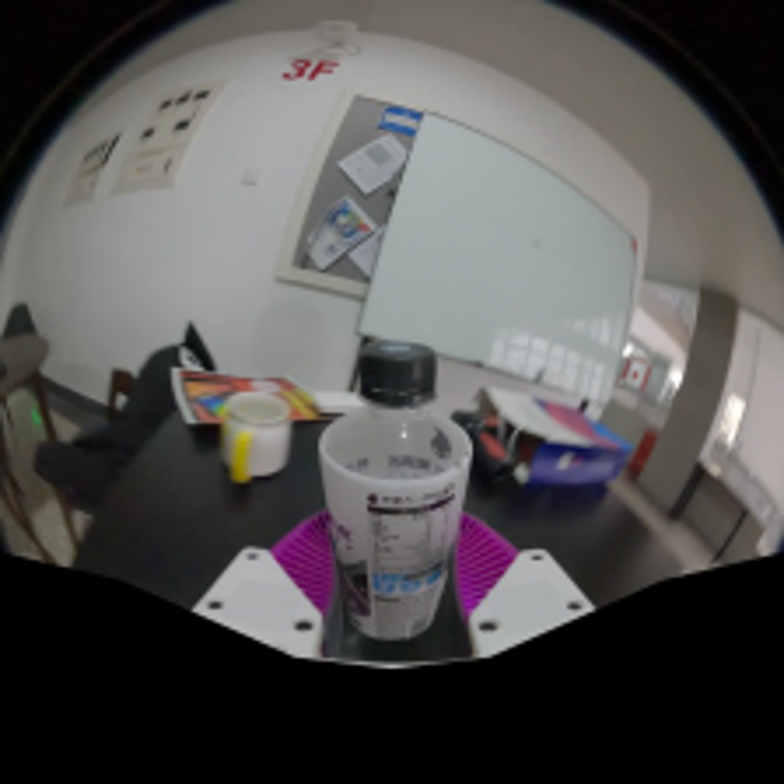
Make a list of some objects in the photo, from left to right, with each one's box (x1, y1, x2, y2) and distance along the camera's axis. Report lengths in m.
- colorful magazine: [172, 368, 322, 424], 0.487 m
- white mug: [220, 392, 290, 483], 0.333 m
- gray bulletin board: [276, 94, 416, 298], 1.008 m
- white paper sheet: [308, 196, 374, 270], 1.162 m
- bottle with black cap: [318, 340, 472, 640], 0.098 m
- white paper sheet: [340, 133, 410, 196], 1.072 m
- white paper sheet: [350, 228, 385, 280], 1.226 m
- whiteboard: [360, 116, 637, 399], 0.927 m

